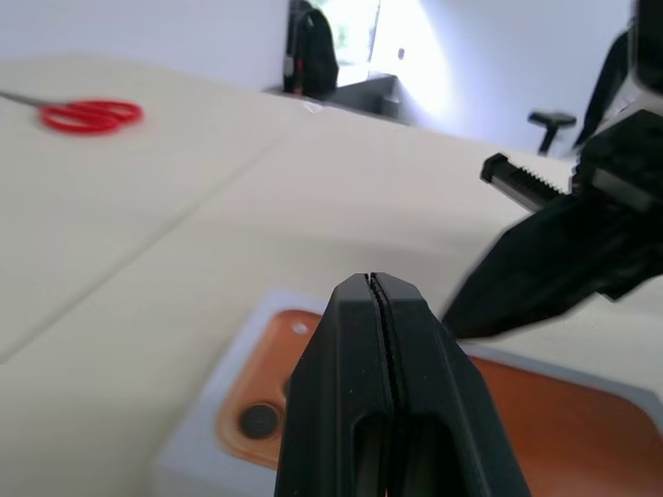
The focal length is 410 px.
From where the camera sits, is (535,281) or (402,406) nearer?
(402,406)

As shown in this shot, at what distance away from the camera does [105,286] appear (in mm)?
220

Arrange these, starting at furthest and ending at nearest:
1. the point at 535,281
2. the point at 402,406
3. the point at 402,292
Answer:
the point at 535,281 > the point at 402,292 > the point at 402,406

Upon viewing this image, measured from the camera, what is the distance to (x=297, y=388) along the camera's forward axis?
6.7 cm

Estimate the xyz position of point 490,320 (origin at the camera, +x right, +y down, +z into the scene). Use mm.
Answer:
(48, 21, 124)

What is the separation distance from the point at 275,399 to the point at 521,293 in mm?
90

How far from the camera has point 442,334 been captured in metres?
0.072

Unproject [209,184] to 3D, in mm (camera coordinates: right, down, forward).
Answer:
(-100, -55, 335)

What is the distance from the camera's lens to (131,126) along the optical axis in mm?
421

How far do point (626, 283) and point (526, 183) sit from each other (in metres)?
0.053

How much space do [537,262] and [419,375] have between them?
0.282 ft

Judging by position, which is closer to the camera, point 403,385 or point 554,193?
point 403,385

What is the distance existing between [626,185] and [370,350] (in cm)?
11.6

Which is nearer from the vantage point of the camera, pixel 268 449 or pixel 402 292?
pixel 402 292

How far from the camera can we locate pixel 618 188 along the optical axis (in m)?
0.133

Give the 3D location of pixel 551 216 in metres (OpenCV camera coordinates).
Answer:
(0.074, -0.012, 0.136)

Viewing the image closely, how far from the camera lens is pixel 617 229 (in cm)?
13.2

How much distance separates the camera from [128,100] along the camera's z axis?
49.0 cm

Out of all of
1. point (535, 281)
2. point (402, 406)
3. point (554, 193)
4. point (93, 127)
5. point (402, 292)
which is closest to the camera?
point (402, 406)

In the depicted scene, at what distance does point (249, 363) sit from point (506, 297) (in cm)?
9.5

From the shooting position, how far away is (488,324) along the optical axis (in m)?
0.124

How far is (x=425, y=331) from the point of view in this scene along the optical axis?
2.73 inches

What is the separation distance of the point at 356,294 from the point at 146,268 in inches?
7.66
